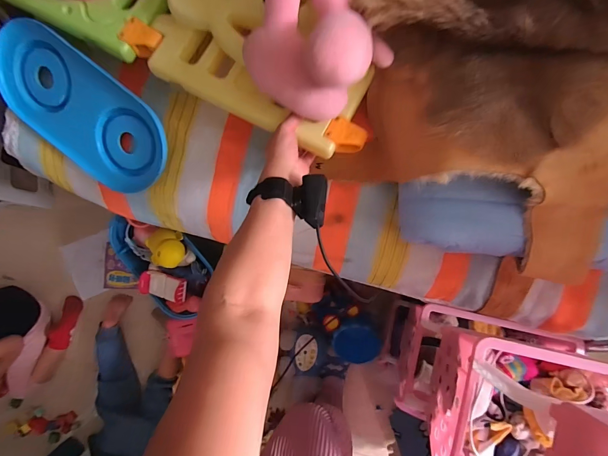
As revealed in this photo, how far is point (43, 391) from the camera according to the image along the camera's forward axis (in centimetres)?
119.1

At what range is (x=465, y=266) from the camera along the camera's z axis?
2.083ft

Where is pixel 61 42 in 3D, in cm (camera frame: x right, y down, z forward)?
(-43.3, -32.9, 58.9)

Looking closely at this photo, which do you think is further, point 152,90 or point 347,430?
point 347,430

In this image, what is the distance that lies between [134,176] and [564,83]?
709mm

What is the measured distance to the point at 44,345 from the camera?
116.6 centimetres

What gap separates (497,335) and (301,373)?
59.2 centimetres

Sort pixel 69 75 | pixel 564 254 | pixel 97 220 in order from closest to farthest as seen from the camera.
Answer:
pixel 564 254 < pixel 69 75 < pixel 97 220

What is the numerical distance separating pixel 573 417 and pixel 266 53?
0.531 m

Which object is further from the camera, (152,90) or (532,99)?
(152,90)

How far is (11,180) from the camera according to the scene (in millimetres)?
1063

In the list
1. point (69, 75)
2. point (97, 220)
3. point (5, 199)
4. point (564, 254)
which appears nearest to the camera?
point (564, 254)

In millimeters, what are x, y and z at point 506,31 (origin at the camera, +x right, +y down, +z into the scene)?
(246, -239, 399)

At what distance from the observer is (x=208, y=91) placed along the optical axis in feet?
1.786

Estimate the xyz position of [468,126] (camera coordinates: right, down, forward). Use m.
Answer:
(0.217, -0.134, 0.431)

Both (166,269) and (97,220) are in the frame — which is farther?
(97,220)

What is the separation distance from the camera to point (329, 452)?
0.706 m

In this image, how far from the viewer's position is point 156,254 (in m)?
0.927

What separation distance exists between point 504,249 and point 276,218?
0.340 metres

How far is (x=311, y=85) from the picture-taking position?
1.432ft

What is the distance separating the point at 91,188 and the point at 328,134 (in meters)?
0.539

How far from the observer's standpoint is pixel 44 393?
119.3 centimetres

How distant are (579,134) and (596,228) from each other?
0.138 metres
